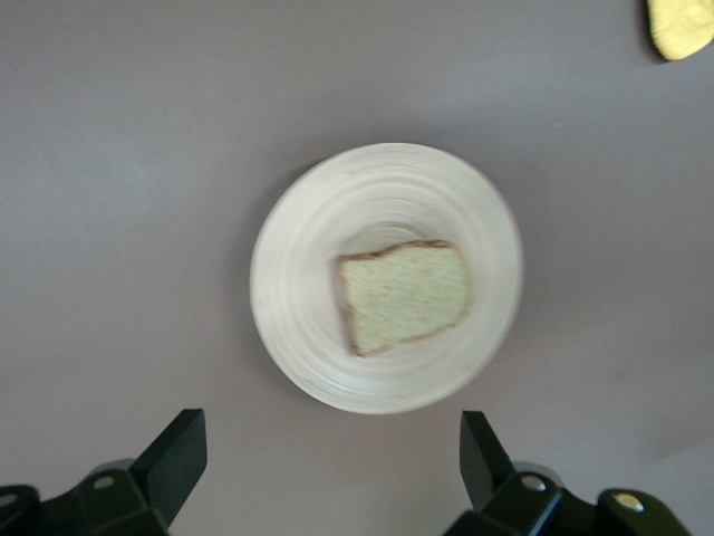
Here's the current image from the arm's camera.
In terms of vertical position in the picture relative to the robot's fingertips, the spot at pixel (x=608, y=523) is further down.
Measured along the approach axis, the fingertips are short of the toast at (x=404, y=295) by 32 centimetres.
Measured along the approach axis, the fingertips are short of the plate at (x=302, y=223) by 29 centimetres.
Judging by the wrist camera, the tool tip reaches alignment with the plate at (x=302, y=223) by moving up.
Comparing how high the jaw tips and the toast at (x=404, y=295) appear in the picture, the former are lower.
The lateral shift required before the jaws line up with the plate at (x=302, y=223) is 5 centimetres to the left.
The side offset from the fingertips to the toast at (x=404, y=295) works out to 6 centimetres to the right.
